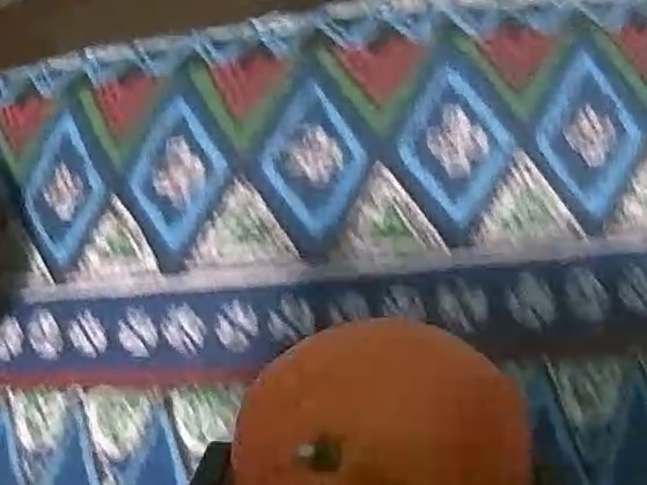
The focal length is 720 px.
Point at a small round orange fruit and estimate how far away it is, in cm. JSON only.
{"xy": [379, 445], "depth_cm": 9.0}
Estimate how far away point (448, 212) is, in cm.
17.7
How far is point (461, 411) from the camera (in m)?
0.094
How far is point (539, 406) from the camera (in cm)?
16.6
